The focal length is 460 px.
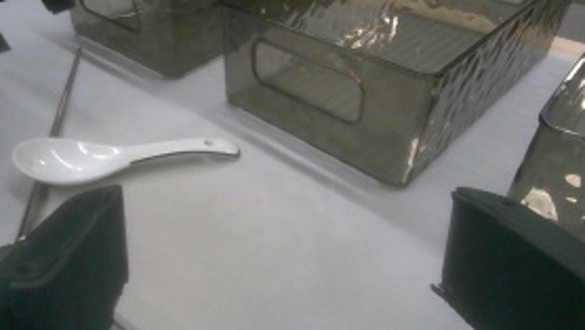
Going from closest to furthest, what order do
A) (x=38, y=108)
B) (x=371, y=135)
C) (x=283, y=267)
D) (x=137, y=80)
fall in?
(x=283, y=267)
(x=371, y=135)
(x=38, y=108)
(x=137, y=80)

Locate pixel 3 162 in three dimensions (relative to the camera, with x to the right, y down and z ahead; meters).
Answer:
(-0.188, -0.002, 0.279)

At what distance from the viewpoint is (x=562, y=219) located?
214mm

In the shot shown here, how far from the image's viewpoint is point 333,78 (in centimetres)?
29.6

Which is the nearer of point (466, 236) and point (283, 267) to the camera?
point (466, 236)

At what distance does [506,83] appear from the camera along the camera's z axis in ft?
1.167

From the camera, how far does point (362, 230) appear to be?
0.833ft

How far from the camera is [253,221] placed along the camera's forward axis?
253 mm

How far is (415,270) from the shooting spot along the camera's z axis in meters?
0.234

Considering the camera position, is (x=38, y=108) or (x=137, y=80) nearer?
(x=38, y=108)

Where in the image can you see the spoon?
(104, 154)

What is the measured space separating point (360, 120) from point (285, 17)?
0.135 m

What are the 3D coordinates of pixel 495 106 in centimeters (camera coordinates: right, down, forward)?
(14.9, -4.3, 35.7)

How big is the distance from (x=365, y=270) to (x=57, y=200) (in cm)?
17.8

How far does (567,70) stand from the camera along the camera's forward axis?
1.337 ft

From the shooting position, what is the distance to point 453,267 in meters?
0.100

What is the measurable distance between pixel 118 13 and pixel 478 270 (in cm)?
35.5

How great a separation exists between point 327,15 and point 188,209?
22.8 centimetres
